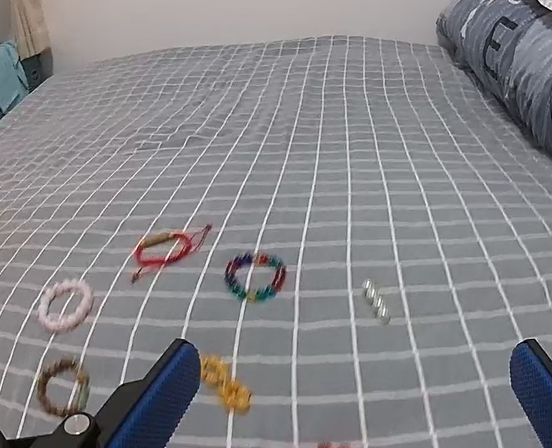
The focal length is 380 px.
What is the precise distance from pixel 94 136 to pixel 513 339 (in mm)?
858

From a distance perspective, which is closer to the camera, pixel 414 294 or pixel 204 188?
pixel 414 294

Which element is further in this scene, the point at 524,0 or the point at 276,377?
the point at 524,0

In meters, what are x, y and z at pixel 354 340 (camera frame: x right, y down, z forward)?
(0.063, 0.097, 0.301)

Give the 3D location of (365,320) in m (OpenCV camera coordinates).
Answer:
(0.076, 0.084, 0.317)

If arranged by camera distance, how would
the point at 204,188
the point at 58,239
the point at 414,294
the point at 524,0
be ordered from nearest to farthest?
the point at 414,294 < the point at 58,239 < the point at 204,188 < the point at 524,0

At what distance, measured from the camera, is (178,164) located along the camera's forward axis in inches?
24.47

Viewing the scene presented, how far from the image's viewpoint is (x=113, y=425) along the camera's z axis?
0.071 meters

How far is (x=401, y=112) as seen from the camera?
75.4cm

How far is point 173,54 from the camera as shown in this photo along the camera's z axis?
1.120m

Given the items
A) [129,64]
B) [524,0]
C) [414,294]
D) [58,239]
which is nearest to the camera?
[414,294]

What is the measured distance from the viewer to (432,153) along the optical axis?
1.944 feet

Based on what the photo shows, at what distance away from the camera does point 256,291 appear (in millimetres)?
356

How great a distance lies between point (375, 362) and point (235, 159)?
425 mm

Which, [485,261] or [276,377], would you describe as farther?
[485,261]

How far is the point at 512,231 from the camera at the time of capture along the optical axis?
38.6cm

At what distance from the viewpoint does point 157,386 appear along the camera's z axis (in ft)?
0.289

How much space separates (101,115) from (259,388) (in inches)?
33.77

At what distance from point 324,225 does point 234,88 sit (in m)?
0.610

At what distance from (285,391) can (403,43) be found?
111.2cm

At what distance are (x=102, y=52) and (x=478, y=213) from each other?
1.335 metres

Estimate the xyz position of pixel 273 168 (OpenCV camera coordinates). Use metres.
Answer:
(-0.005, -0.084, 0.582)

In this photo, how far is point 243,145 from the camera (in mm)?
662
